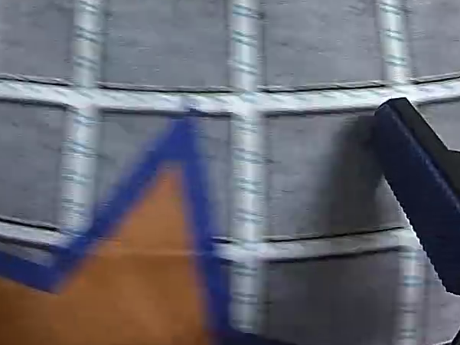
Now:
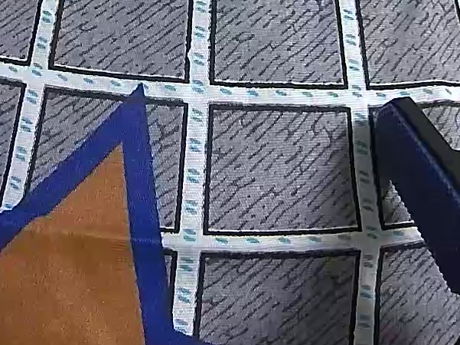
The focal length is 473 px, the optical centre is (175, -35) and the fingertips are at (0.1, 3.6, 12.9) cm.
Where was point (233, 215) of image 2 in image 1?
[292, 222]
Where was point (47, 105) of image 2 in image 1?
[99, 127]
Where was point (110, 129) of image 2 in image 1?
[166, 148]
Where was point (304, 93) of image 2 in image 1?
[350, 94]
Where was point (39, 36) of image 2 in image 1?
[81, 55]
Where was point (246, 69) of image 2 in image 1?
[293, 74]
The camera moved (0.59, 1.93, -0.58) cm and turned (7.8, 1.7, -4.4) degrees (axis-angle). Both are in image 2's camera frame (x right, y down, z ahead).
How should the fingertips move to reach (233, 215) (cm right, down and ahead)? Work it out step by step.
Same point in image 1: (292, 222)
Lens distortion: too large to triangulate
Estimated depth ~ 9.7 cm
Right of the camera ~ 1.3 cm
Down from the camera ~ 5.7 cm
Offset = (right, down, depth) - fingertips = (1.3, 5.7, 9.7) - (0.1, 3.6, 12.9) = (1.2, 2.1, -3.2) cm
Would closing now pinch that exact spot? maybe
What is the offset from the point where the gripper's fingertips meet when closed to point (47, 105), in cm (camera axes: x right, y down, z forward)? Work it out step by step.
Same point in image 1: (99, 127)
Lens distortion: significant, but it mostly cancels in the depth
With the camera's turn undone = (99, 127) rotated by (-7.8, -1.7, 4.4) degrees = (64, 197)
Parallax in y = 197 - 105 = 92 px
Pixels from centre = 197 - (-35) = 232 px
Depth = (focal length * move down - pixels from centre * move ahead) / parallax = (473 * 1.93 - 232 * (-0.58)) / 92 = (912.89 - (-134.56)) / 92 = 1047.45 / 92 = 11.4 cm
Right of the camera ~ -3.3 cm
Down from the camera ~ 3.6 cm
Offset = (right, down, depth) - fingertips = (-3.3, 3.6, 11.4) - (0.1, 3.6, 12.9) = (-3.4, 0.0, -1.5) cm
Would closing now pinch that exact spot? maybe
